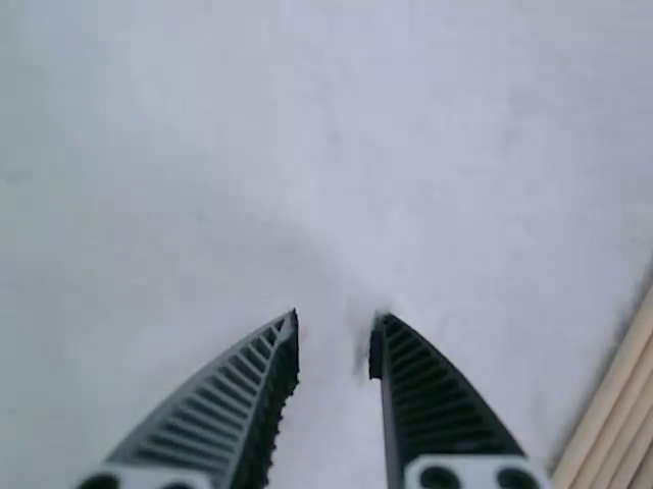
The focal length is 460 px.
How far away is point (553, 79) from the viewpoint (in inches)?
5.12

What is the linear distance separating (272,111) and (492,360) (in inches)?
4.03

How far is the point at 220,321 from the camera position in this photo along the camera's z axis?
144 mm

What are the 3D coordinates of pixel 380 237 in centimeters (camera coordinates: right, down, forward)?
(1.6, -0.2, 13.9)

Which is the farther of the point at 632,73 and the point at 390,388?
the point at 632,73

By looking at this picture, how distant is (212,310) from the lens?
0.471 ft

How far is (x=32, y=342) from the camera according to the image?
0.146m

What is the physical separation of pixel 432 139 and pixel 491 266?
0.043 m

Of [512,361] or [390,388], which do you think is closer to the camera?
[390,388]

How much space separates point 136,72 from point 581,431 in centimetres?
17.6

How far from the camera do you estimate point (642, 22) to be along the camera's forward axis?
12.7cm

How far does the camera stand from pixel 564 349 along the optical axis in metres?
0.146

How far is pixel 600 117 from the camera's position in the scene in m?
0.132

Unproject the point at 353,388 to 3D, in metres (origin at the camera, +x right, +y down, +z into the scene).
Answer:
(0.009, 0.046, 0.149)

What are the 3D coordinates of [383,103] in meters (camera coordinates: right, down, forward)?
(0.016, -0.041, 0.131)

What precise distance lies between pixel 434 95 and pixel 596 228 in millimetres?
63

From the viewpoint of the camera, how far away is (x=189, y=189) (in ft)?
0.447

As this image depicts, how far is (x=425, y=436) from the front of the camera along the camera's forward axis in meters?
0.087

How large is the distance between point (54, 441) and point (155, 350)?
0.048 m

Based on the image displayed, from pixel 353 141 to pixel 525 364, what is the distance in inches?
3.50
